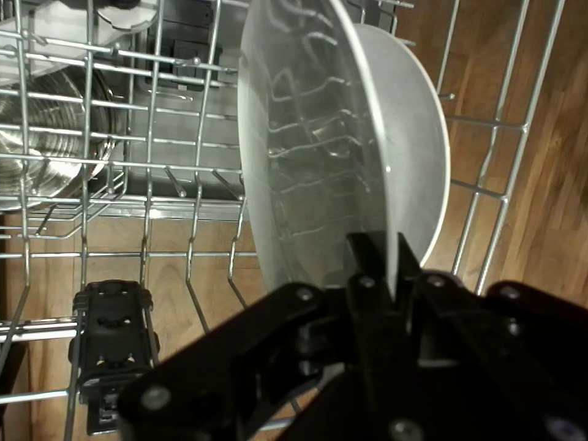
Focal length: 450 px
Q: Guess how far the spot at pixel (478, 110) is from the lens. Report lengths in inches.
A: 47.5 in
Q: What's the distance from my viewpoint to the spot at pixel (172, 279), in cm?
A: 107.1 cm
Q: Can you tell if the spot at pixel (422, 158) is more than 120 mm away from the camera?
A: yes
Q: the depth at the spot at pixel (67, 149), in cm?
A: 51.2 cm
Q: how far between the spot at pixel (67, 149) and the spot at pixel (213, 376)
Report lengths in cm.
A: 49.7 cm
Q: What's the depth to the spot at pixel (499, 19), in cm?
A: 115.2 cm
